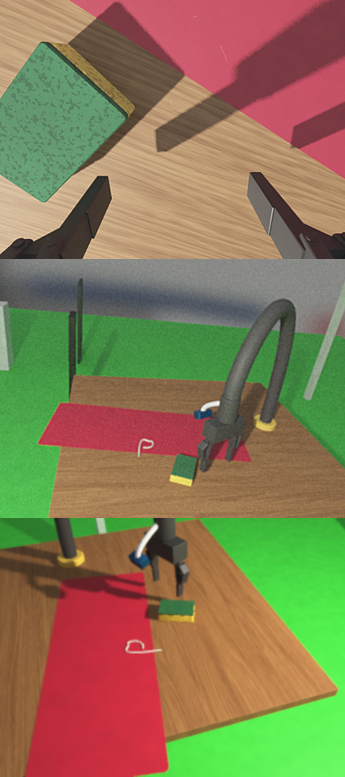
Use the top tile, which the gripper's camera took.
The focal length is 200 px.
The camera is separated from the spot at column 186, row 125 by 16cm.
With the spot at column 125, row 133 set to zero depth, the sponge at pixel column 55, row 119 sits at -3cm.
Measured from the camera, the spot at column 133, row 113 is 15cm away.
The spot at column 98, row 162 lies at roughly 17cm from the camera.
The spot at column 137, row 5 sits 13cm from the camera.
